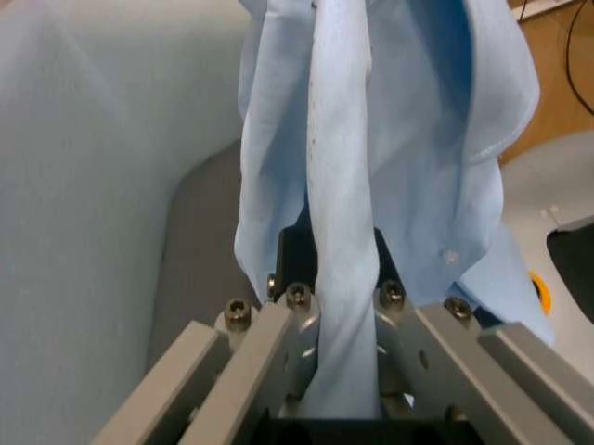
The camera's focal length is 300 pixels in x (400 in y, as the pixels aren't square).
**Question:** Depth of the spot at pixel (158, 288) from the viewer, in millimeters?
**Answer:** The camera is 666 millimeters from the spot at pixel (158, 288).

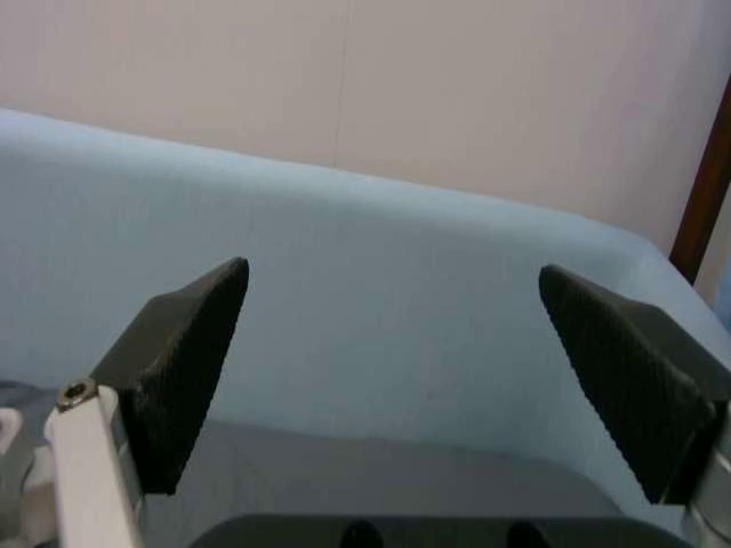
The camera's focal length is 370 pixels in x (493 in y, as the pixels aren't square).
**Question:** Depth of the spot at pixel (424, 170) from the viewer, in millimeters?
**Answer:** The camera is 446 millimeters from the spot at pixel (424, 170).

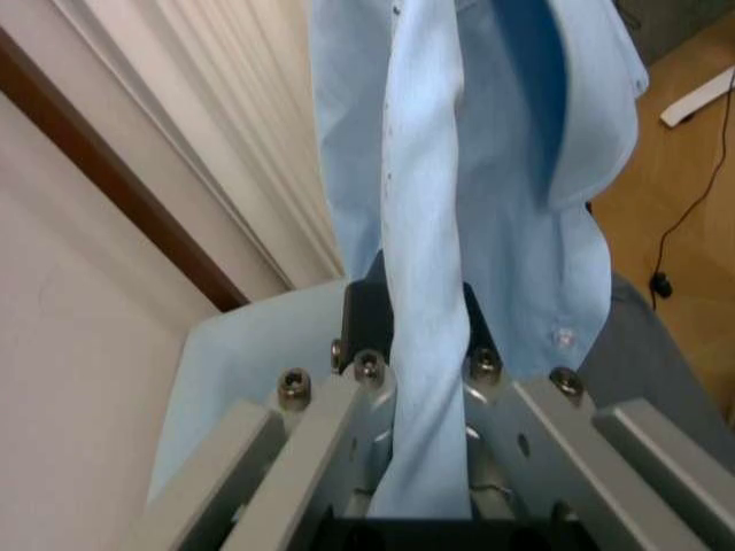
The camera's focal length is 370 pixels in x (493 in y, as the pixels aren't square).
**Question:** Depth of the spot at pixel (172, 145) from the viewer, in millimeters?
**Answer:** The camera is 953 millimeters from the spot at pixel (172, 145).

